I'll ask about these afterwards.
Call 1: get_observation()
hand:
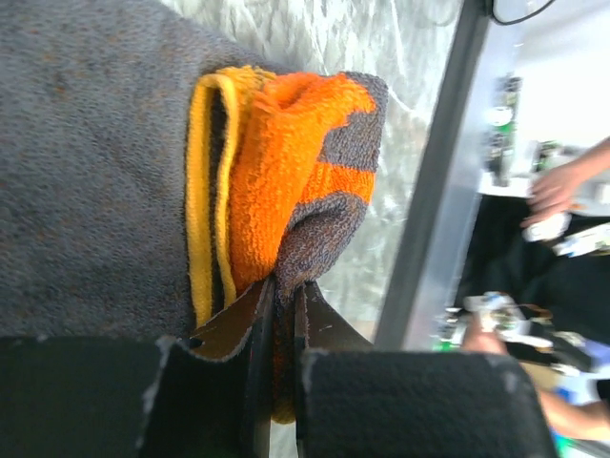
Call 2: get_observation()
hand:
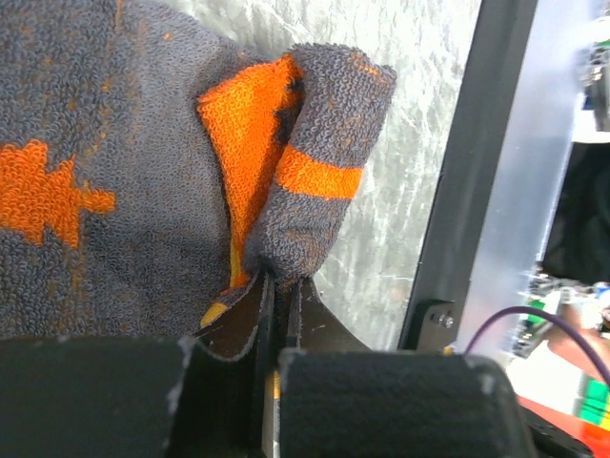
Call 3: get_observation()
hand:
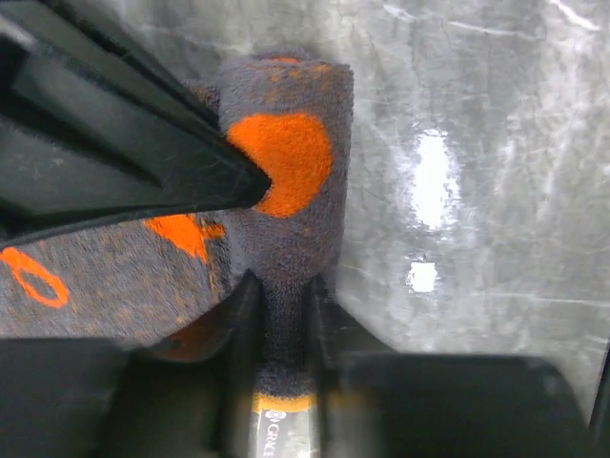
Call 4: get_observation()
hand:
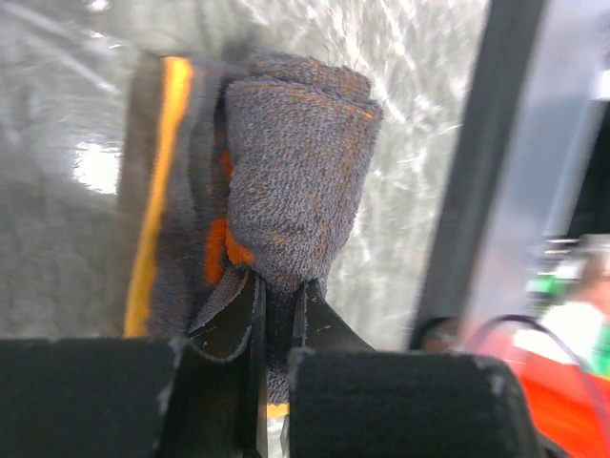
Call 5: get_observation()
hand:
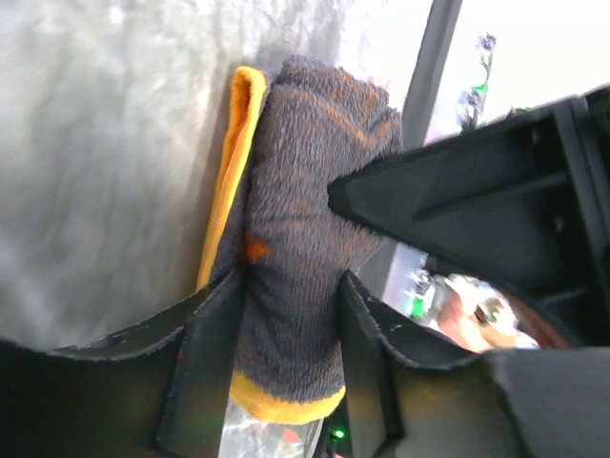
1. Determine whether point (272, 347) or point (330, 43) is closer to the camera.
point (272, 347)
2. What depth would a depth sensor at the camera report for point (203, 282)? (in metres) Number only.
0.128
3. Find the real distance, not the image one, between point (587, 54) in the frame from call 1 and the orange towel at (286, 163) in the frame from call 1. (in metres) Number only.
1.235
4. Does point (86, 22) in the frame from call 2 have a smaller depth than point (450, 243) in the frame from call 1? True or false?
true
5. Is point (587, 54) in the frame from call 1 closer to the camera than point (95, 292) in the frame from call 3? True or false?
false
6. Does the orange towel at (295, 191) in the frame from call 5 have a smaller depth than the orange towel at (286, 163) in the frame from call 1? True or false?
false
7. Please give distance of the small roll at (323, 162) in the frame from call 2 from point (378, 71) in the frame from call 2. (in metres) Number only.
0.032
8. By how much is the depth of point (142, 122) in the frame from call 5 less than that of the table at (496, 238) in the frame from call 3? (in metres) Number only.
0.055
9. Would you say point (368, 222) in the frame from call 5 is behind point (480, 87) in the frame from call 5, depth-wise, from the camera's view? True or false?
false
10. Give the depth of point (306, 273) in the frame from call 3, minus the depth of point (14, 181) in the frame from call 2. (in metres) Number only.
0.039
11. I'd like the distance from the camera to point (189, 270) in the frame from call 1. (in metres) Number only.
0.120
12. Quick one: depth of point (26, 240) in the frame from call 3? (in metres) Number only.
0.110
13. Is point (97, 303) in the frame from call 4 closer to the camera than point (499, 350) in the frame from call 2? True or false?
true
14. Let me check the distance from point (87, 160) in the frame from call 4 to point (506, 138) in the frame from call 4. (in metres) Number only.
0.368
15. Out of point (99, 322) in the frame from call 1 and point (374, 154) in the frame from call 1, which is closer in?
point (99, 322) in the frame from call 1
